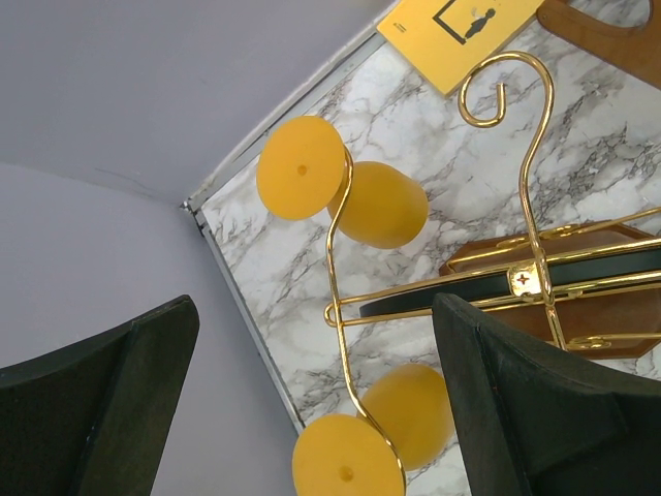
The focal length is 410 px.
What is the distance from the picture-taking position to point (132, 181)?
0.603 metres

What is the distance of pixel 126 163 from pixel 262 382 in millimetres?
369

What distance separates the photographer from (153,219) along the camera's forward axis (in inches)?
24.55

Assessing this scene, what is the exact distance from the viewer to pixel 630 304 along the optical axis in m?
0.391

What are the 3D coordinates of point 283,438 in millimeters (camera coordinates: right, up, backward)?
(-70, -254, -553)

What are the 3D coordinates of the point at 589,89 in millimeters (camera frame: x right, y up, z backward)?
(281, 181, -441)

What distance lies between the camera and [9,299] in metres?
0.373

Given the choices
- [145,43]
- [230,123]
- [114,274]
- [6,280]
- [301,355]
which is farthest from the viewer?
[230,123]

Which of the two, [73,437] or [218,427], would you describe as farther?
[218,427]

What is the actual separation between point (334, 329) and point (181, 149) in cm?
34.8

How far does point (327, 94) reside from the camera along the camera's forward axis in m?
0.585

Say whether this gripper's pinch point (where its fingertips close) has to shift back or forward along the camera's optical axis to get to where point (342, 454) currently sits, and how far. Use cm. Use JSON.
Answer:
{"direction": "forward", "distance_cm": 10.0}

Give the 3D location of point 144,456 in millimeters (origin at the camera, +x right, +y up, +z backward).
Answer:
(-50, -54, -106)

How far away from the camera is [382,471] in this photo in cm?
23.8

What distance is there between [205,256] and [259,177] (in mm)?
405

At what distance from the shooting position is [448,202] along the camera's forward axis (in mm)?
494

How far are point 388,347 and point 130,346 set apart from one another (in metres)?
0.433

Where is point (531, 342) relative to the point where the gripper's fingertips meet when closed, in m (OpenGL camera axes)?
(0.054, -0.003, 0.053)

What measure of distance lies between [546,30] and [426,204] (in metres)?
0.268

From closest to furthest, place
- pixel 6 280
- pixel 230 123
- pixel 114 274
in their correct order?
pixel 6 280 < pixel 114 274 < pixel 230 123

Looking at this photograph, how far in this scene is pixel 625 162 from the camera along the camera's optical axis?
420mm

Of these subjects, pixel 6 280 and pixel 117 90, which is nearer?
pixel 6 280

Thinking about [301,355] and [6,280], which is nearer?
[6,280]

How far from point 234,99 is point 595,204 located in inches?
18.69

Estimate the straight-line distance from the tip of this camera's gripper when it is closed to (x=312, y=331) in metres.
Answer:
0.414

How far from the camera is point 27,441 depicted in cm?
6.7

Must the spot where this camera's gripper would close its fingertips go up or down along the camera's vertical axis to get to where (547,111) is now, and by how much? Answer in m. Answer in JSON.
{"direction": "up", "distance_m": 0.094}
